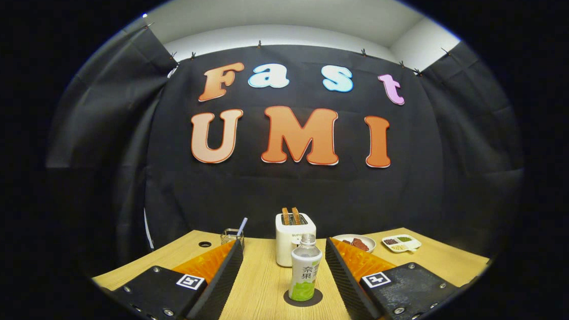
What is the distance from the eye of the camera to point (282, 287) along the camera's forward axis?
26.5 centimetres

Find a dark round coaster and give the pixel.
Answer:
(311,302)

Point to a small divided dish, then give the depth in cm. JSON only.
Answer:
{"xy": [400, 243], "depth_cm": 45.6}

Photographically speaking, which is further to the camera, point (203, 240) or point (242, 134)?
point (242, 134)

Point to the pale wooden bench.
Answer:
(259, 298)

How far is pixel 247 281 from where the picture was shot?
0.283 metres

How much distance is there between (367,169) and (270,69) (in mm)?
835

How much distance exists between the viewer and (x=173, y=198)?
0.710m

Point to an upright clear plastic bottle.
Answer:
(304, 274)

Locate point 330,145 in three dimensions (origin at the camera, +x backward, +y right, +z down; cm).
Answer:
(-73.7, 21.1, -8.1)

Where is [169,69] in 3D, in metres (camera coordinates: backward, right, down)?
(-0.845, -0.877, -0.830)

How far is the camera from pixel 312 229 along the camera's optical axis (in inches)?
16.12

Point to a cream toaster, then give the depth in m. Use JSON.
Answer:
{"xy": [294, 235], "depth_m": 0.392}

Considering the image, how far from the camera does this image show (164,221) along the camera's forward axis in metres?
0.663

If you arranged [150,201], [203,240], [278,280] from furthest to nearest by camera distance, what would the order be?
[150,201] → [203,240] → [278,280]

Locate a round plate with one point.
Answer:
(356, 243)

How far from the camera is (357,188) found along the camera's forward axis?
0.712m

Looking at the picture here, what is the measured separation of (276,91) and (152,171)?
2.777ft

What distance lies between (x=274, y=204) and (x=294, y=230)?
0.991 feet

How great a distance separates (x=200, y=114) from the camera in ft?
2.574

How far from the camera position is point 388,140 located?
765mm

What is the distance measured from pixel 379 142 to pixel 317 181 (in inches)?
16.24
